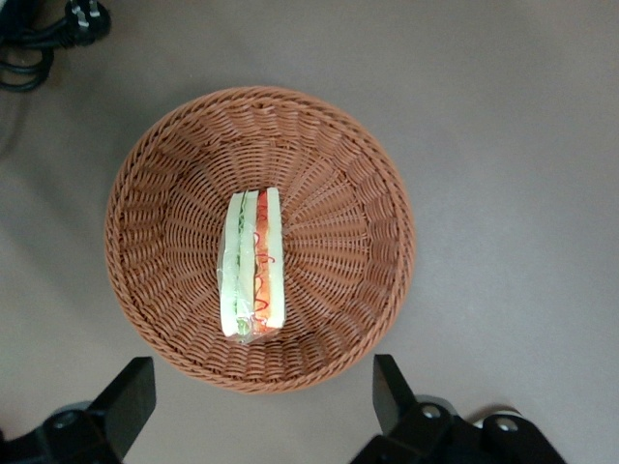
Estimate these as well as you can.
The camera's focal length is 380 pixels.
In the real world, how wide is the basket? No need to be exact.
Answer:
29 centimeters
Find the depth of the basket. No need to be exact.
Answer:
38 centimeters
